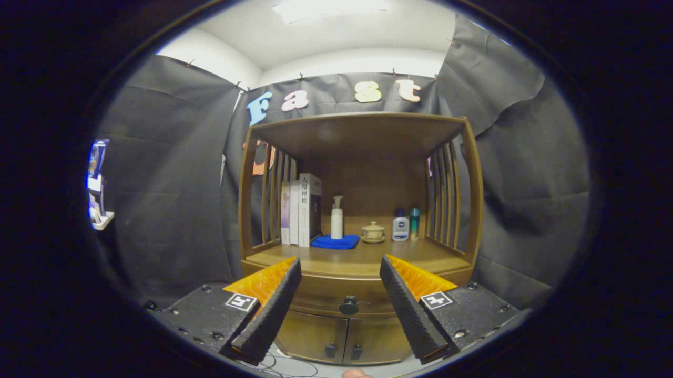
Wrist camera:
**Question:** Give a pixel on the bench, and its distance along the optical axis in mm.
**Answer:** I can't find the bench in this picture.

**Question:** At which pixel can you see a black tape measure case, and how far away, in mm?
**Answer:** I can't tell, because I don't see any black tape measure case.

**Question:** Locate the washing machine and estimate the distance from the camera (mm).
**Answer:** This image doesn't seem to have a washing machine in it.

**Question:** In this picture, how far from the camera is the blue cloth, in mm?
**Answer:** 518 millimetres

**Question:** Point to the brown wooden cabinet, then give the depth in mm.
**Answer:** (357, 209), 654 millimetres

**Question:** Where in the image do you see the white pump bottle, and how far from the camera (in mm)?
**Answer:** (336, 217), 618 millimetres

